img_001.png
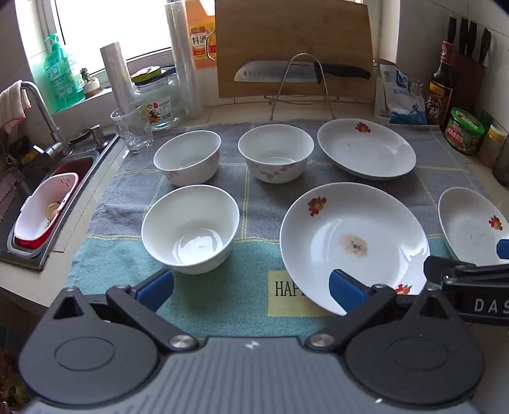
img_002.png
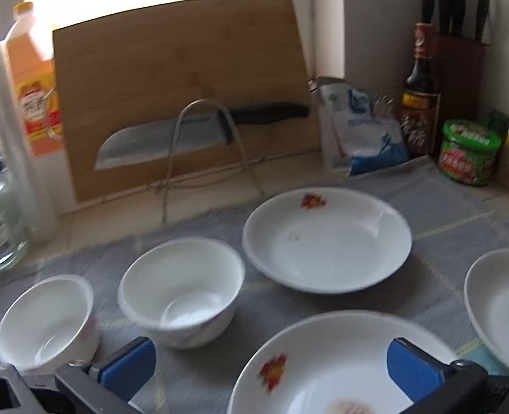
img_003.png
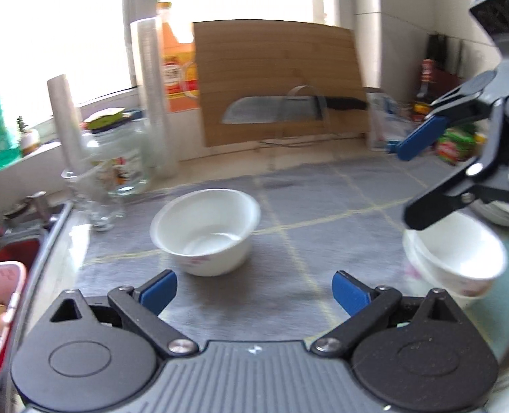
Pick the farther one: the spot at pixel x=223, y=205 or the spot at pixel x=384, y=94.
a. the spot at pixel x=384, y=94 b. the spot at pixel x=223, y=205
a. the spot at pixel x=384, y=94
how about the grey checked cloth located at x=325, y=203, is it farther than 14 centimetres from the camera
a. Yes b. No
a. Yes
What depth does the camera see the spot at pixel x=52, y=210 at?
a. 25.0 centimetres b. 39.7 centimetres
b. 39.7 centimetres
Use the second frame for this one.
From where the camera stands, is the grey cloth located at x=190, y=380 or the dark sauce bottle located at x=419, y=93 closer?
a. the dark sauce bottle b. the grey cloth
b. the grey cloth
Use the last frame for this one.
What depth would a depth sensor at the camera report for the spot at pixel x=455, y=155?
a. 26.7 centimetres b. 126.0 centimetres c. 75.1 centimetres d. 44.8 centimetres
d. 44.8 centimetres
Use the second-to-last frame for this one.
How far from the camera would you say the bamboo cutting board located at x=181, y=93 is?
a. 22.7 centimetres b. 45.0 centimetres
b. 45.0 centimetres
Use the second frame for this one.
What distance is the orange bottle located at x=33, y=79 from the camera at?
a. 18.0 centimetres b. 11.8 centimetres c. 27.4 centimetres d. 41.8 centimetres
d. 41.8 centimetres
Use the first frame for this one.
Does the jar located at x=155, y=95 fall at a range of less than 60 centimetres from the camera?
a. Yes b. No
a. Yes
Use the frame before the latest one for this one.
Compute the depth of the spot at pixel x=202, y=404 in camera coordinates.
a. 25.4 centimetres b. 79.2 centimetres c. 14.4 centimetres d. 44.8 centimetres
a. 25.4 centimetres
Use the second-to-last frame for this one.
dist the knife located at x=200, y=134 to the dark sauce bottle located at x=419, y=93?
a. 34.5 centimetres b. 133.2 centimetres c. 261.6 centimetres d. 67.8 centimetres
a. 34.5 centimetres
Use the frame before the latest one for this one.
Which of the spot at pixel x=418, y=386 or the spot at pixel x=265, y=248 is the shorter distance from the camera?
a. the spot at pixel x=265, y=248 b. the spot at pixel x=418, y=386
b. the spot at pixel x=418, y=386
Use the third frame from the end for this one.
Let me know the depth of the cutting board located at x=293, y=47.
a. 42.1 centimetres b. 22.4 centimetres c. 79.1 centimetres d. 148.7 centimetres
a. 42.1 centimetres
